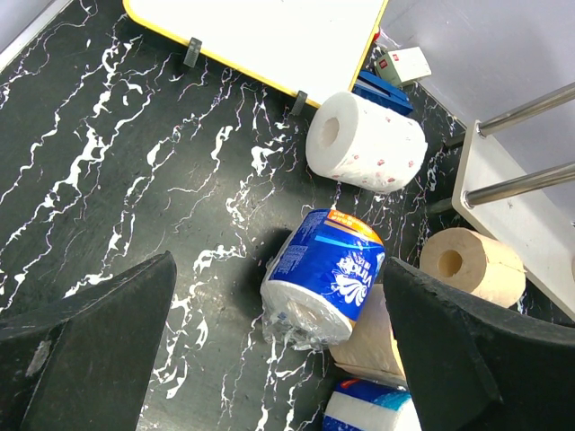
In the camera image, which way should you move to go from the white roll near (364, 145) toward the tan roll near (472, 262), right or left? Right.
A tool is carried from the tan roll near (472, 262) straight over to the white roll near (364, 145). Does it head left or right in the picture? Left.
